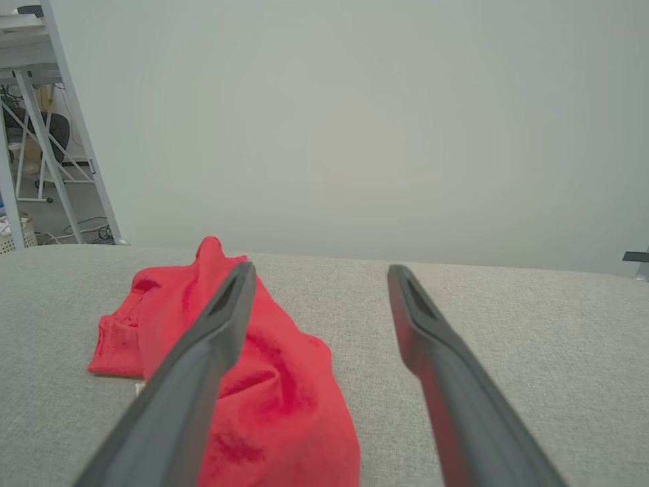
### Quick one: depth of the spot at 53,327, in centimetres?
33.7

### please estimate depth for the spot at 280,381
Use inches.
7.4

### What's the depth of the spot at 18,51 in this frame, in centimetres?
84.2

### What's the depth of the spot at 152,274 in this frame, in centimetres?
38.1

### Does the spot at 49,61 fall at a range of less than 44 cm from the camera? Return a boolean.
false

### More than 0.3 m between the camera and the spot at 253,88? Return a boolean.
true

